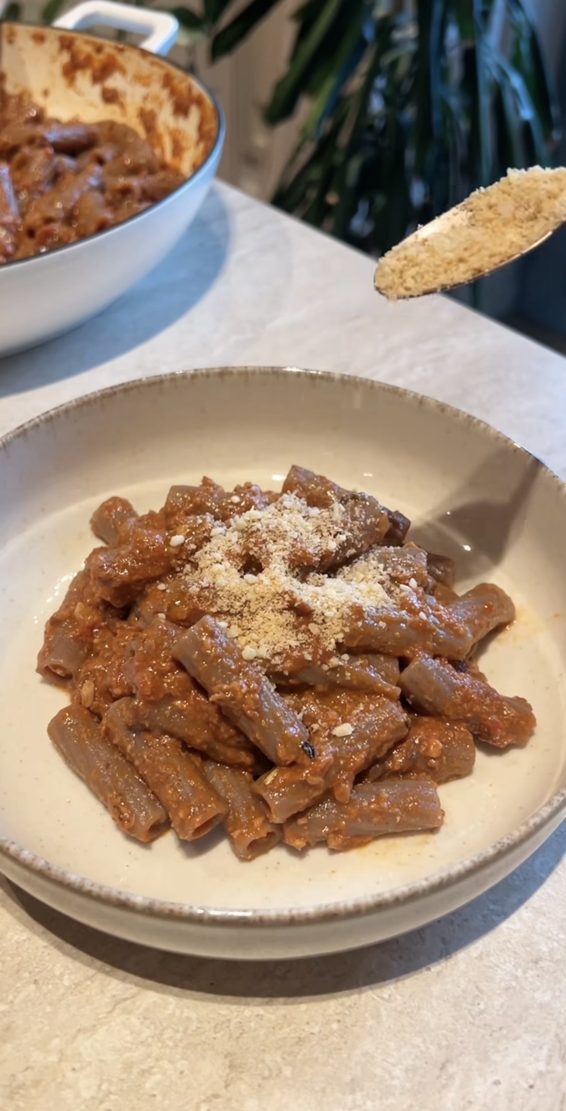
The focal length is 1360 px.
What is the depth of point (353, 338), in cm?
67.1
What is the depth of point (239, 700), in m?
0.442
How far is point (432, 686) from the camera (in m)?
0.462
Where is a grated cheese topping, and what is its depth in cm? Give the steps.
Pixel: (280, 585)
Opposite edges: (187, 564), (394, 602)
Apparent size = sqrt((394 - 187)**2 + (602 - 564)**2) = 210 px
Physical size ~ 7.4 cm
Distance = focal length * physical size / apparent size = 1360 * 7.4 / 210 = 47.9 cm
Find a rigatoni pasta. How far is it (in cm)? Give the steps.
Pixel: (271, 666)
Opposite edges: (45, 643), (532, 710)
Apparent size = sqrt((532 - 45)**2 + (710 - 643)**2) = 492 px
Physical size ~ 16.8 cm
Distance = focal length * physical size / apparent size = 1360 * 16.8 / 492 = 46.4 cm
